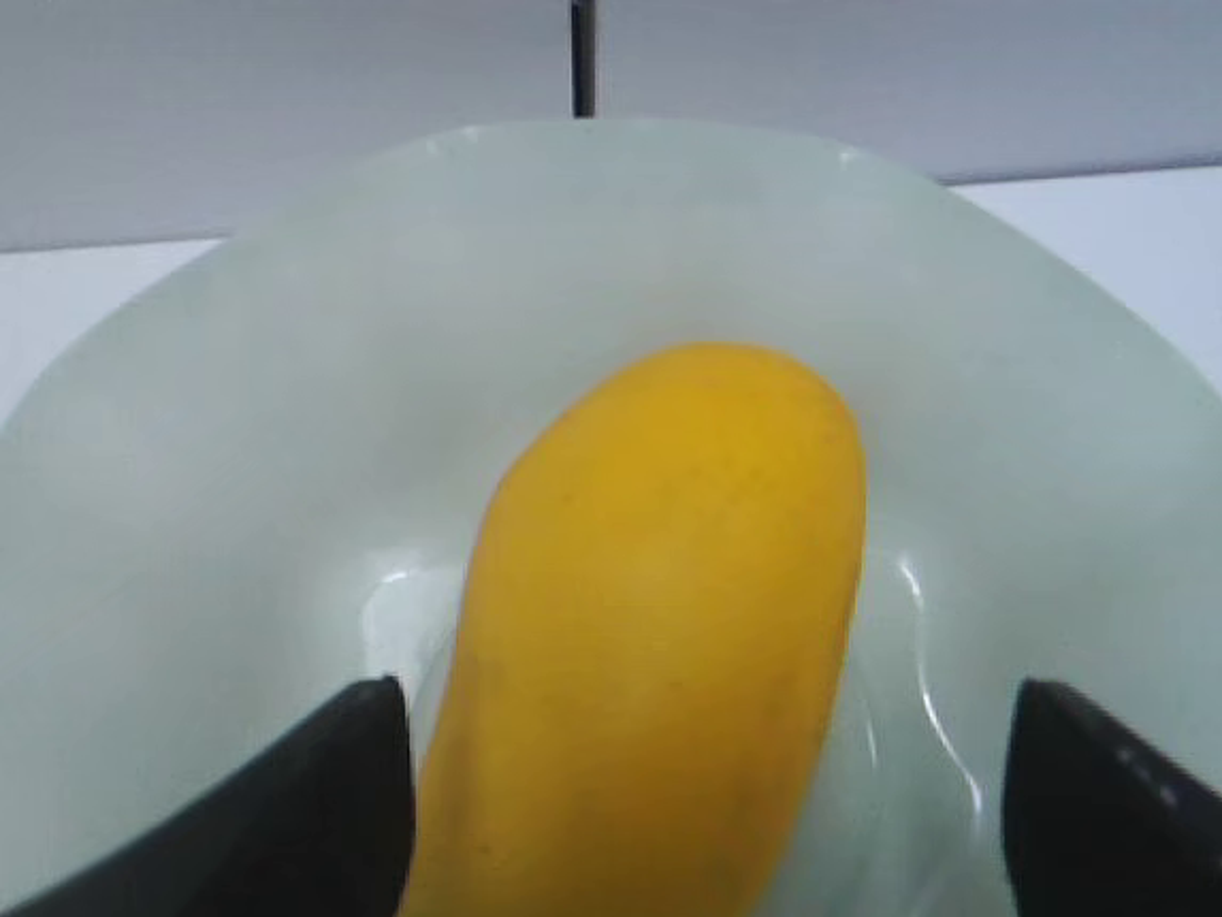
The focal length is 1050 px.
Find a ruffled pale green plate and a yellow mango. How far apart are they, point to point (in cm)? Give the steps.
Ruffled pale green plate: at (1067, 427), depth ~ 17.9 cm
Yellow mango: at (664, 642), depth ~ 15.6 cm
Difference in the image plane ~ 7.6 cm
Depth difference = 17.9 - 15.6 = 2.3 cm
Total distance = sqrt(difference in the image plane**2 + depth difference**2) = sqrt(7.6**2 + 2.3**2) = 7.9 cm
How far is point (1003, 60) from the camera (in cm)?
21.7
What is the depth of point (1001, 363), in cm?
18.2
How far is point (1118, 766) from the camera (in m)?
0.096
